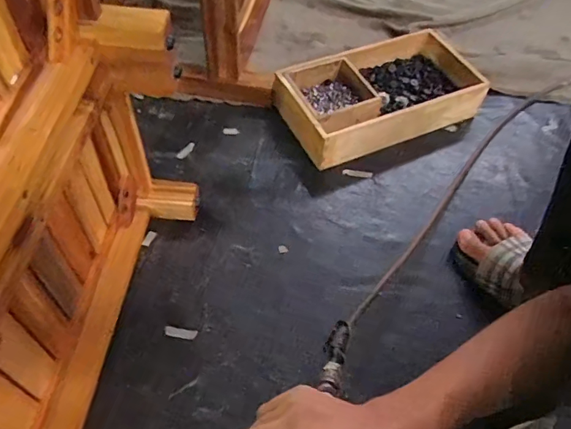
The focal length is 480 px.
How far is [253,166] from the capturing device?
844 mm

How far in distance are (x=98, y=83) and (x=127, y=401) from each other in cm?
39.8

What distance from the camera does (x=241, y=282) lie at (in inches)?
28.33

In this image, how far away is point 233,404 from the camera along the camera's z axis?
0.616 meters

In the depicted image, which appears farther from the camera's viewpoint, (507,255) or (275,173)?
(275,173)

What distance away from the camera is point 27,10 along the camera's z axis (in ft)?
1.511

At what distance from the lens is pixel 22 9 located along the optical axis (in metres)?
0.455

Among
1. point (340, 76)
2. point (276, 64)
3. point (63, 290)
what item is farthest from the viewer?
point (276, 64)

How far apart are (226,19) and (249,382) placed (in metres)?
0.628

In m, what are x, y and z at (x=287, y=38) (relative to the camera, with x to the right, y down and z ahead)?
(0.005, -0.397, 1.075)

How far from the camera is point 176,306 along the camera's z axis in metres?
0.698

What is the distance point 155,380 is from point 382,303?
349 millimetres

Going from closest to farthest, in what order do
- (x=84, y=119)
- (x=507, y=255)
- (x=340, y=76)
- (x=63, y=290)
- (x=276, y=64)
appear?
(x=84, y=119) → (x=63, y=290) → (x=507, y=255) → (x=340, y=76) → (x=276, y=64)

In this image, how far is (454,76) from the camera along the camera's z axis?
1005mm

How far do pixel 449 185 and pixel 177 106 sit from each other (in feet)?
1.804

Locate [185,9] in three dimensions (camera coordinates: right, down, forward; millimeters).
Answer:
(-246, -502, 1165)

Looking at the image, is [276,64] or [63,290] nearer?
[63,290]

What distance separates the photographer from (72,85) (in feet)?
1.638

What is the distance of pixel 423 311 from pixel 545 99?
60.6 cm

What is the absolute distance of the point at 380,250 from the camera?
0.773m

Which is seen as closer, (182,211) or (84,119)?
(84,119)

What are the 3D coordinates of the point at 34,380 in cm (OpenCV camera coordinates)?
(-29.1, 19.2, 55.1)

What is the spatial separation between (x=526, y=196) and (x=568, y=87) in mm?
343
